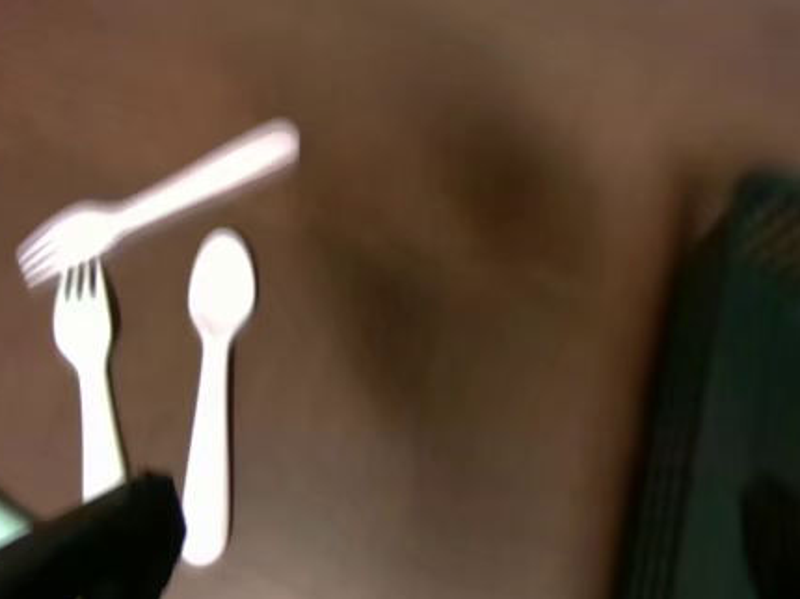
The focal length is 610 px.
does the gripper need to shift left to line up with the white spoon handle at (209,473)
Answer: yes
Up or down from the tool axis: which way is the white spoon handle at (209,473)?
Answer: down
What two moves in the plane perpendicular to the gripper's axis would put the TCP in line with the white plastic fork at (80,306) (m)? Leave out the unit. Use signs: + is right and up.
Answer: (-0.193, -0.071)
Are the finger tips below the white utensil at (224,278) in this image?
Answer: yes
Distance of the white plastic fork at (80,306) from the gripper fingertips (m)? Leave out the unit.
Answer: 0.290
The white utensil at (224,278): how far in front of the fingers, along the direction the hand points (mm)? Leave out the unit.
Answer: 224
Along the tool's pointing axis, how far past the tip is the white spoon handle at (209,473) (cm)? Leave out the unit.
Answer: 15.7
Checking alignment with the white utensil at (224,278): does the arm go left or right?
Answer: left
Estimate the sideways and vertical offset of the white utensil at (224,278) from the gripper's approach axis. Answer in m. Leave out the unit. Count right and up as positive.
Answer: (-0.124, -0.064)
